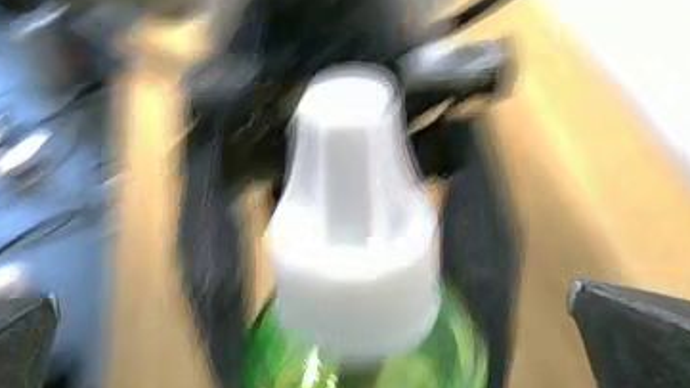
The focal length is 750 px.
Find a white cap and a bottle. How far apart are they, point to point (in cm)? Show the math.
White cap: pixel (354, 251), depth: about 10.7 cm
Bottle: pixel (366, 360), depth: about 11.5 cm
Offset across the image: about 1.7 cm
Depth offset = 11.5 - 10.7 = 0.8 cm
Distance = sqrt(offset across the image^2 + depth offset^2) = sqrt(1.7^2 + 0.8^2) = 1.9 cm
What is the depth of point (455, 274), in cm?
15.6
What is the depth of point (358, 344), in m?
0.114
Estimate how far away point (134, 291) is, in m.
0.380
